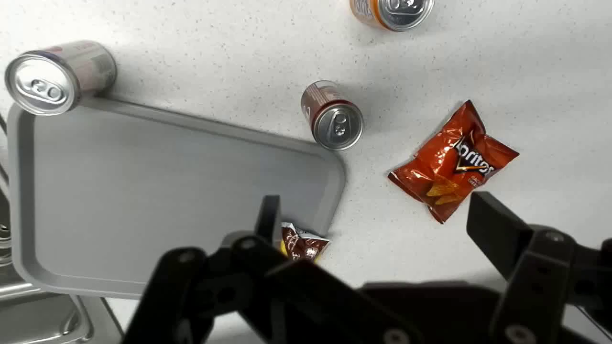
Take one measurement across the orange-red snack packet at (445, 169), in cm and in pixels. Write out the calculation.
Physical size ≈ 13.2 cm
Opposite edges: (415, 198), (485, 134)
Size in the image = √((485 - 415)² + (198 - 134)²) = 95 px
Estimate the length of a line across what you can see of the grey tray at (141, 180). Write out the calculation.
Physical size ≈ 42.0 cm
Opposite edges: (10, 190), (332, 214)
Size in the image = √((332 - 10)² + (214 - 190)²) = 323 px
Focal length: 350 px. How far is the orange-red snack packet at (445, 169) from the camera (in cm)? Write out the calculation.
Depth = focal length · physical size / size in the image = 350 · 13.2 / 95 = 48.6 cm
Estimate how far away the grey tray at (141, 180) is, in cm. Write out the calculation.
Depth = focal length · physical size / size in the image = 350 · 42.0 / 323 = 45.5 cm
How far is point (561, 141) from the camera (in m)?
0.54
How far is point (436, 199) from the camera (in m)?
0.51
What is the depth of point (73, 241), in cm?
49.8
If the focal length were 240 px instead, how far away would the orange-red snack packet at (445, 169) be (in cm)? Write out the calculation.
Depth = focal length · physical size / size in the image = 240 · 13.2 / 95 = 33.3 cm
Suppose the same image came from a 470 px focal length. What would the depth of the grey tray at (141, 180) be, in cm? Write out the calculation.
Depth = focal length · physical size / size in the image = 470 · 42.0 / 323 = 61.1 cm
